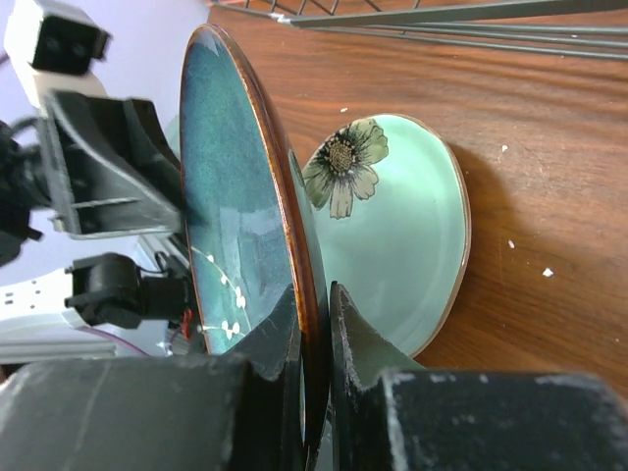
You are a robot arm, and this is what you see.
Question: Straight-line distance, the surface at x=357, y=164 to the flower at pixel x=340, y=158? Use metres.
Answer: Roughly 0.02 m in a straight line.

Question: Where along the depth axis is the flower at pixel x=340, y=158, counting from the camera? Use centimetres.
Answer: Close to 33 cm.

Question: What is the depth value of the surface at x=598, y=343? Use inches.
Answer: 8 in, roughly.

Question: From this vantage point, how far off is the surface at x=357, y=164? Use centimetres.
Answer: Roughly 32 cm from the viewpoint.

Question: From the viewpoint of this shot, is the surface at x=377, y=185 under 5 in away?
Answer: No

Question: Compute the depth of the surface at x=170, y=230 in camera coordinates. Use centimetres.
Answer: I'd say 24 cm.

